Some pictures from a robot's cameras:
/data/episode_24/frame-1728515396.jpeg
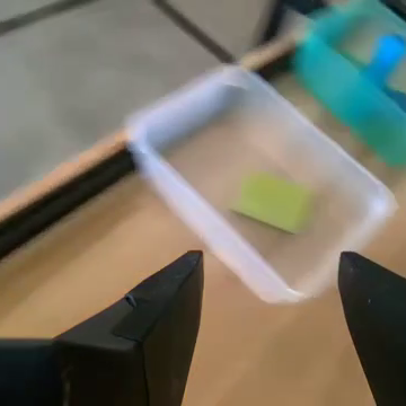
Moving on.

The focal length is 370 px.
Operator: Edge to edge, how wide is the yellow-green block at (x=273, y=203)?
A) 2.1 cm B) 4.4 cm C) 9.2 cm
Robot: B
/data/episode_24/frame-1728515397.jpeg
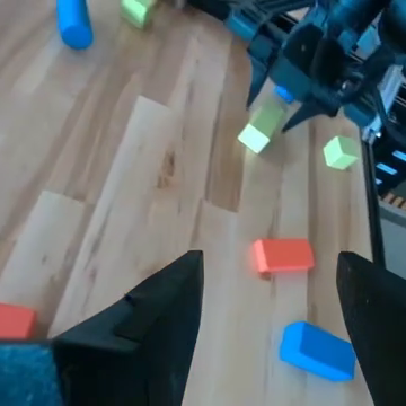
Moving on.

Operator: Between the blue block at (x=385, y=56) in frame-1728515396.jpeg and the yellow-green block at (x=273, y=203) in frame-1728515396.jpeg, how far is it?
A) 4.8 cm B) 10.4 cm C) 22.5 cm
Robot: C
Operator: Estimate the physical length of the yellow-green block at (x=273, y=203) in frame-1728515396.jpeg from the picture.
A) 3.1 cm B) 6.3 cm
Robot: B
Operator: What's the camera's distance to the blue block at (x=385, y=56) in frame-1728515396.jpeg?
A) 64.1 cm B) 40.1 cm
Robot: B
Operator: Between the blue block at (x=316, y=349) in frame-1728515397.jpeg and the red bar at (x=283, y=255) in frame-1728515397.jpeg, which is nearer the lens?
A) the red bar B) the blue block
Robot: B
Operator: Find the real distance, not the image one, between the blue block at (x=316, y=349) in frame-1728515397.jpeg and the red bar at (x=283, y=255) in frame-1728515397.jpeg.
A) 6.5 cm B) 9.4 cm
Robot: B
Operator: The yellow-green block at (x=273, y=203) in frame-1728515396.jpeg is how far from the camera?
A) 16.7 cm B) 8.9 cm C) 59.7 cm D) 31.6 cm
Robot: D
